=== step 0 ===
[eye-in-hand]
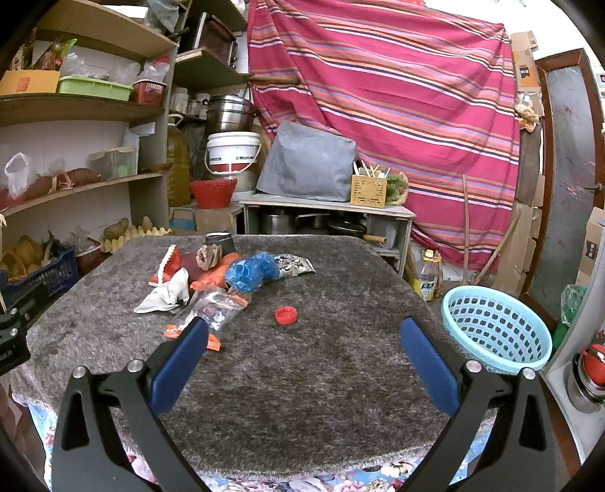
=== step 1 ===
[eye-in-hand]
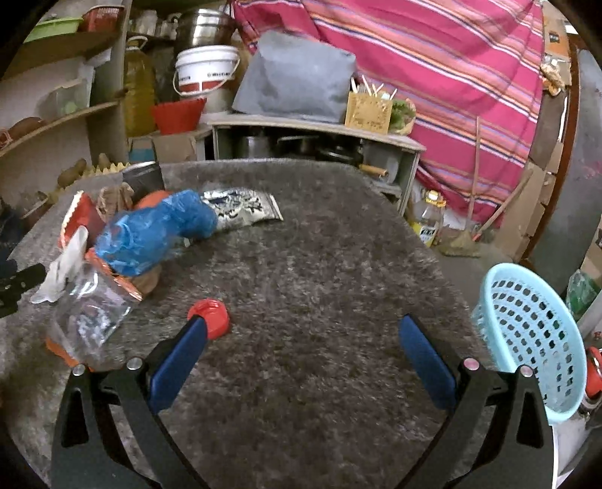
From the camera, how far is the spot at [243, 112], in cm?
86.3 centimeters
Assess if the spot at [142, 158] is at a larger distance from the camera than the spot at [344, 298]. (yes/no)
yes
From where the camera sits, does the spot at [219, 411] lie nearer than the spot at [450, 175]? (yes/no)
yes
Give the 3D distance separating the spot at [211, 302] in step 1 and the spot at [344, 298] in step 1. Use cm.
10.9 centimeters
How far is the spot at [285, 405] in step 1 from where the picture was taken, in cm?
11.9 centimeters
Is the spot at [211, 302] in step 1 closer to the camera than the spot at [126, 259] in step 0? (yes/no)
yes
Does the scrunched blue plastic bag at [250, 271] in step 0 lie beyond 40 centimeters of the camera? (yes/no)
no
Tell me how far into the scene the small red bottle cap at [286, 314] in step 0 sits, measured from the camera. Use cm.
32.3 centimeters
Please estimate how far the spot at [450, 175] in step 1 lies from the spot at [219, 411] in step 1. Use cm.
141.2 centimeters
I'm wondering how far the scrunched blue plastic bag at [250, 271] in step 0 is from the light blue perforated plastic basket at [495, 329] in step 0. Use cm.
53.3 centimeters
